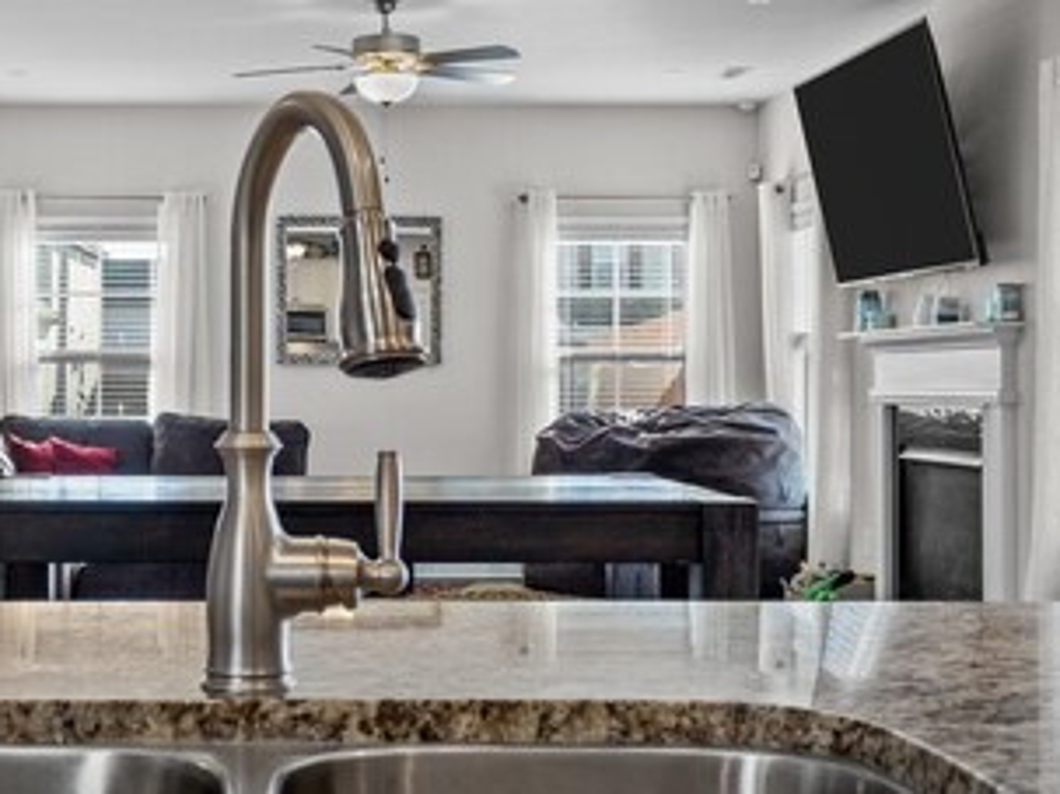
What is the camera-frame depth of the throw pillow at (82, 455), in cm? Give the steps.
Edge pixels: (46, 455), (119, 455)
Physical span across the view ≈ 32.9 cm
Span in pixels = 119 - 46 = 73 px
Focal length ≈ 1810 px
Distance = focal length × physical span / span in pixels = 1810 × 32.9 / 73 = 815.7 cm
